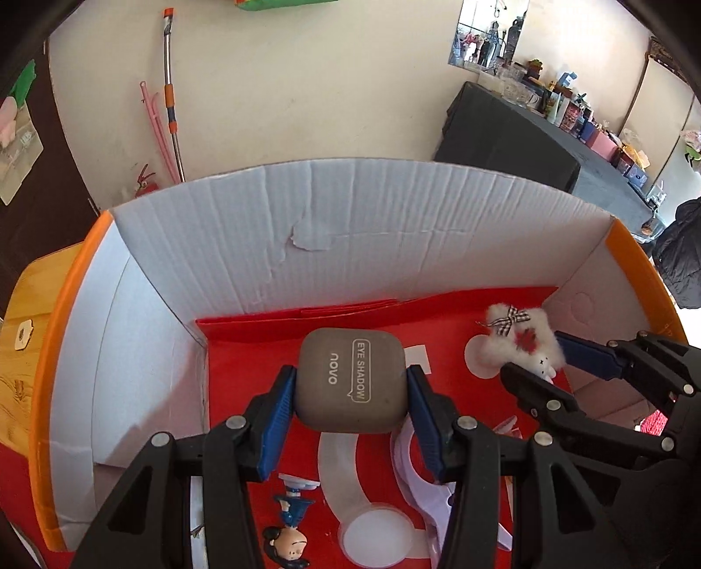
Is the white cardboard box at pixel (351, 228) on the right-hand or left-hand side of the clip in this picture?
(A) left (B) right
A
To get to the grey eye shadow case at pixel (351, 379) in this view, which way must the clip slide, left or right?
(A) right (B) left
B
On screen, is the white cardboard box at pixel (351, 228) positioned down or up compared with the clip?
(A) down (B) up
B
